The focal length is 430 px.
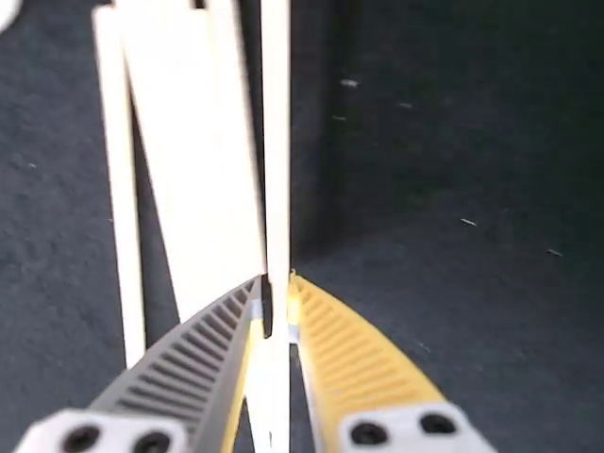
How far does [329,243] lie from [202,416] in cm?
6.8

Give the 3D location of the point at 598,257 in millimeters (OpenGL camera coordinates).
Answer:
(89, -11, -125)

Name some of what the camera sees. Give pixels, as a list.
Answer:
- broad pale band [193, 152]

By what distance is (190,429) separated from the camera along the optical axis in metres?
0.074

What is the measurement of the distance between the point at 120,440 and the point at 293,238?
3.08 inches

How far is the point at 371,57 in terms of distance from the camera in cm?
11.3

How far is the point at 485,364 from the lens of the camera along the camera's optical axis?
14.3 cm

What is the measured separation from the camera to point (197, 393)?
0.084 meters

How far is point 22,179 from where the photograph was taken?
13.7cm

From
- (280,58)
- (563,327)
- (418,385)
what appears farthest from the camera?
(563,327)

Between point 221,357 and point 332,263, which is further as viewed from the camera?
point 332,263

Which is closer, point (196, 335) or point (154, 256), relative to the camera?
point (196, 335)

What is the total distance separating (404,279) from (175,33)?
9.8 centimetres

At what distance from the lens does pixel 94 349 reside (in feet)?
0.523

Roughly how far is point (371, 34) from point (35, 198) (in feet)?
0.375

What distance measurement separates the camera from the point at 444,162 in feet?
0.390

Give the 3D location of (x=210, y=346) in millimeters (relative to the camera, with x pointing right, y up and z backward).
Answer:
(-18, -28, -95)

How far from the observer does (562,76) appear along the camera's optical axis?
10.9cm
